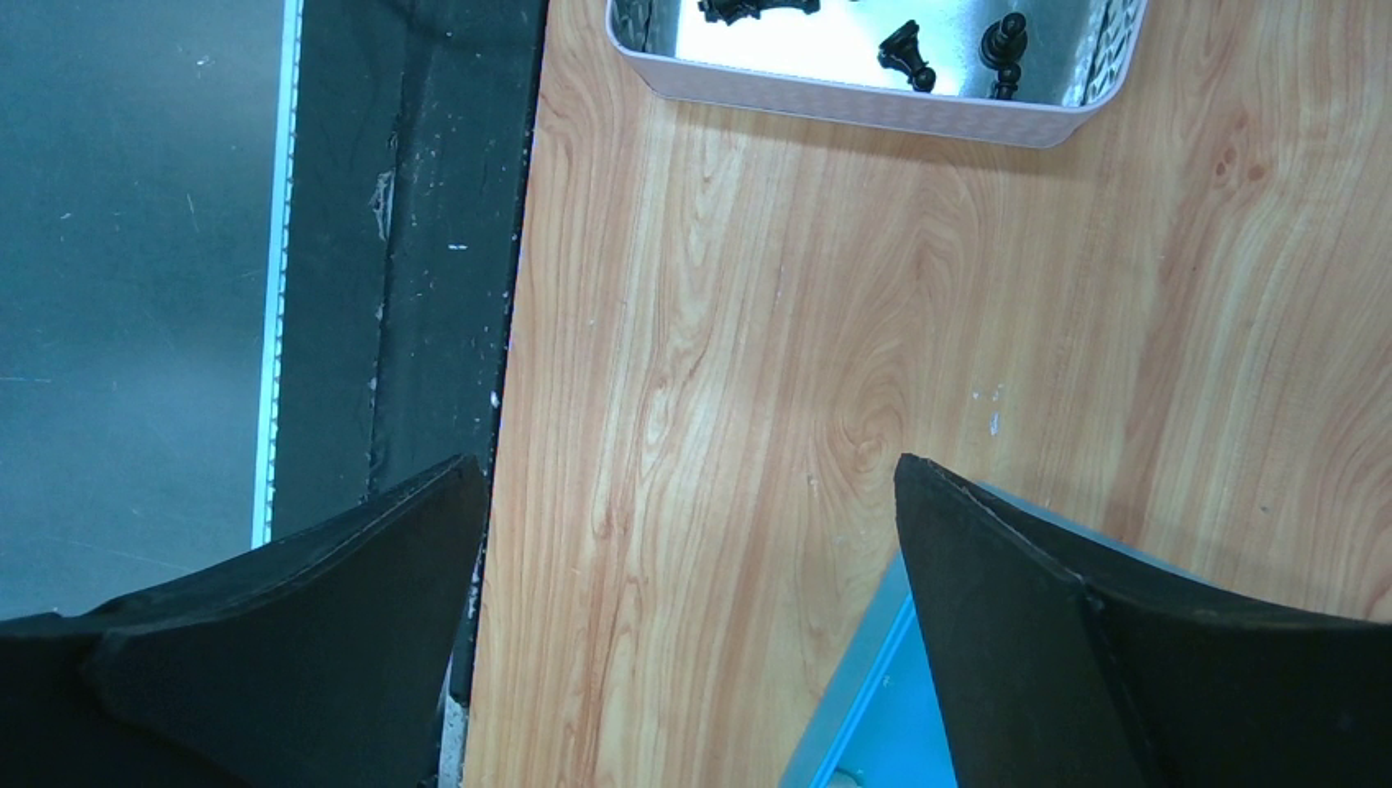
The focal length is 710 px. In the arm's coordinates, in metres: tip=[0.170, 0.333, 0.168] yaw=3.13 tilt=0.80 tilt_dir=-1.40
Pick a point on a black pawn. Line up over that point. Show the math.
Black pawn: pixel (902, 58)
Going straight down, the gripper lands at: (746, 397)
Gap right in the picture ~ 0.060 m
Gap up in the picture ~ 0.131 m
Picture right, in the arm's axes = (cos(yaw), sin(yaw)) = (cos(3.13), sin(3.13)) = (-1.000, 0.012)
Picture up, in the arm's axes = (-sin(yaw), cos(yaw)) = (-0.012, -1.000)
Move = gap right * picture right + gap up * picture up = 0.060 * (-1.000, 0.012) + 0.131 * (-0.012, -1.000) = (-0.062, -0.130) m
New position = tip + move = (0.170, 0.333) + (-0.062, -0.130) = (0.108, 0.203) m
Distance to move = sqrt((-0.062)**2 + (-0.130)**2) = 0.144 m
Lined up already (within 0.02 m)? 0.144 >= 0.02, so no
